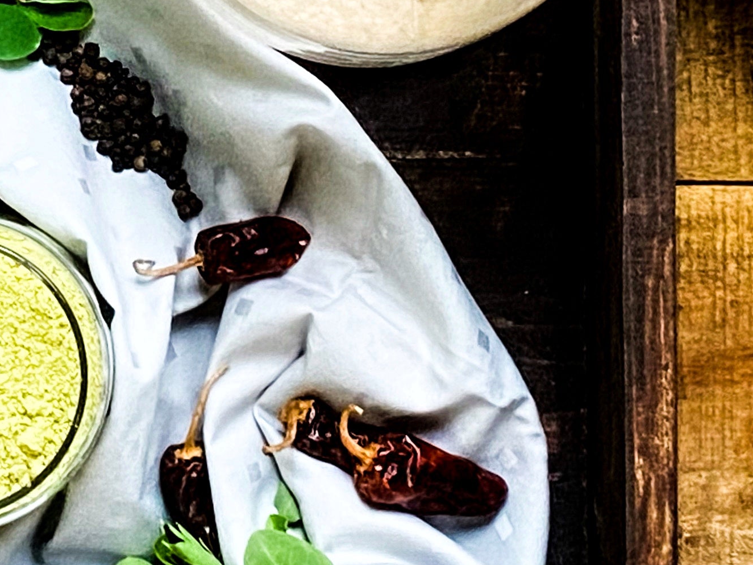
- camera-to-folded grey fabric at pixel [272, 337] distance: 549 mm.
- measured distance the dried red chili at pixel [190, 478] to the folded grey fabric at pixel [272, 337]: 36 mm.
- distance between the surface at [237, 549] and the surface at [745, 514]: 128 mm.
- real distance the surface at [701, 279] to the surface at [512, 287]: 52 mm.
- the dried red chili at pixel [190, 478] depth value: 545 mm.
